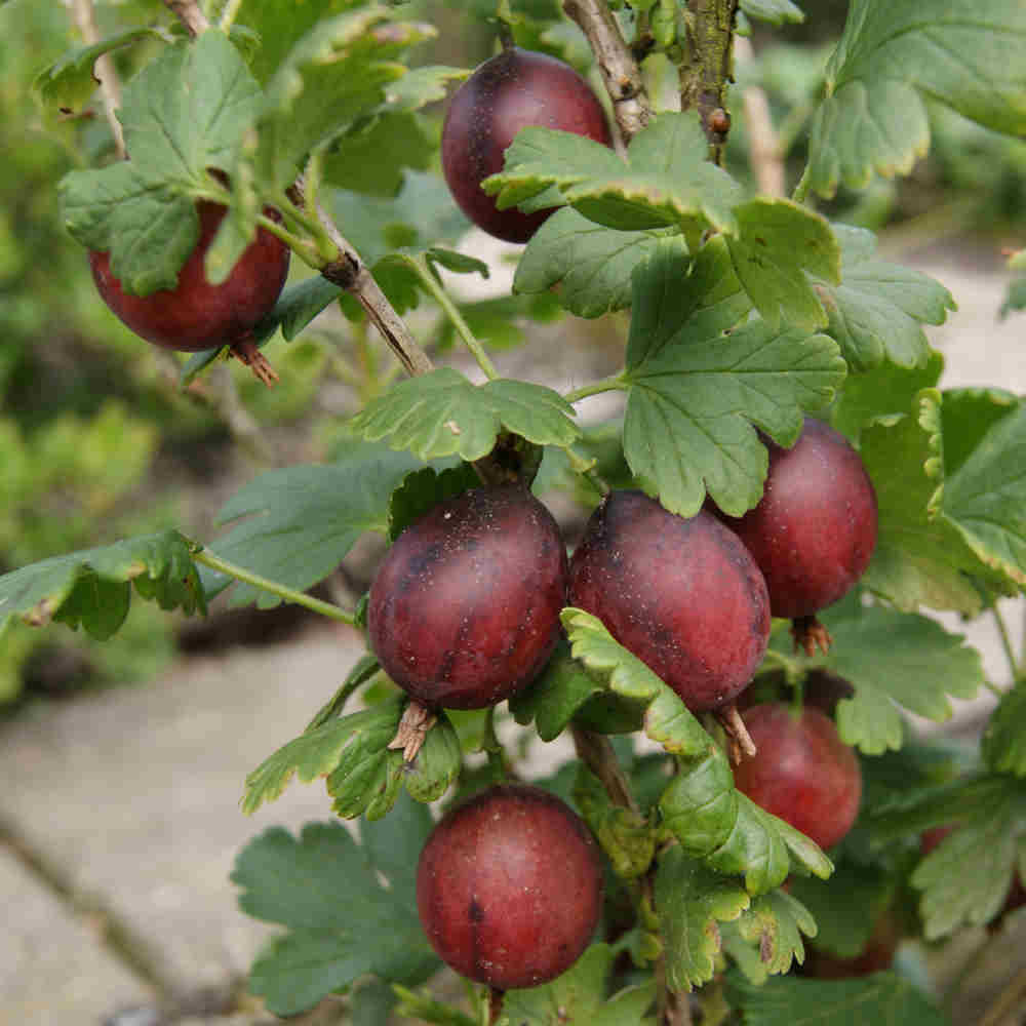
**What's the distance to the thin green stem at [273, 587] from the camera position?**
20.6 centimetres.

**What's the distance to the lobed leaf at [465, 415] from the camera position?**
18.0 centimetres.

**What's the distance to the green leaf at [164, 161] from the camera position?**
18.0 centimetres.

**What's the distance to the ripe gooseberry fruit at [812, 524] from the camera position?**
19.6 centimetres.

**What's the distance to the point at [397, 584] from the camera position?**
18.5 centimetres.

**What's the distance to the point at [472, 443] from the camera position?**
17.7 centimetres.

